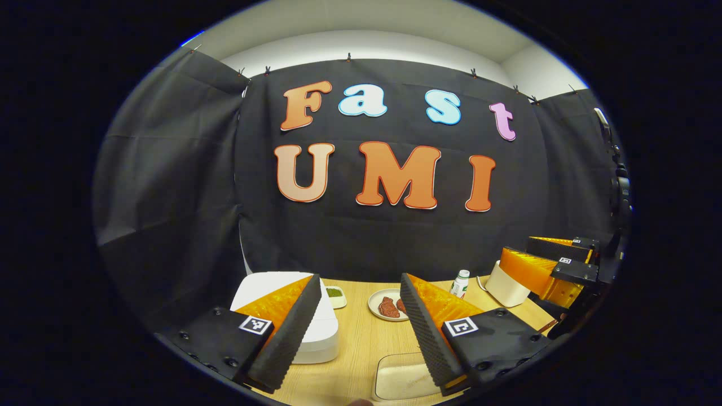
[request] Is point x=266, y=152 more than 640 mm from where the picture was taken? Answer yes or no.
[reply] yes
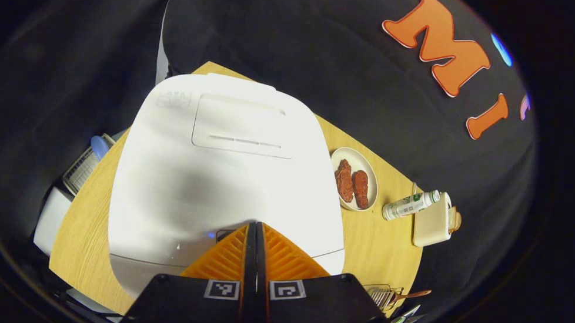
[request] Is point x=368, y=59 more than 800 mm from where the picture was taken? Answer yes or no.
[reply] no
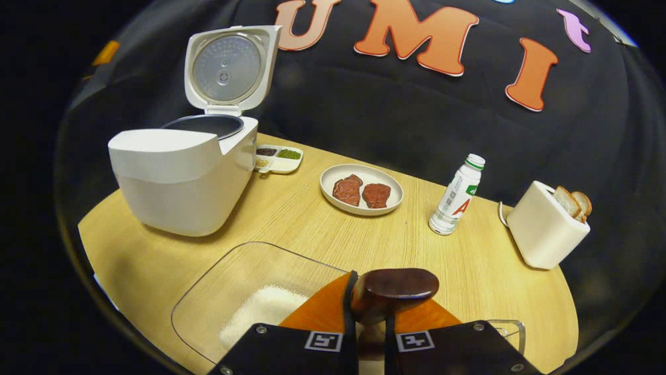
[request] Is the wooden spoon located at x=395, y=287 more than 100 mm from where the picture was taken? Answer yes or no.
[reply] no
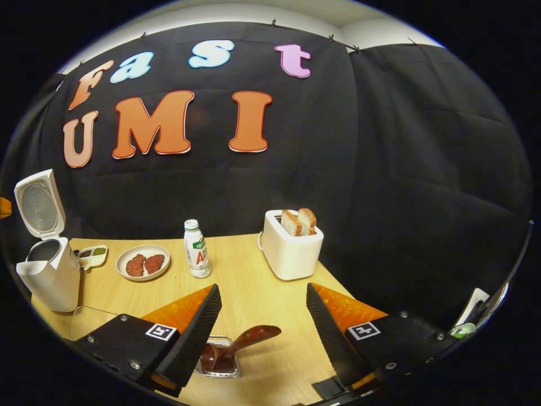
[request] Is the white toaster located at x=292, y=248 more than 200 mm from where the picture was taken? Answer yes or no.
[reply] yes
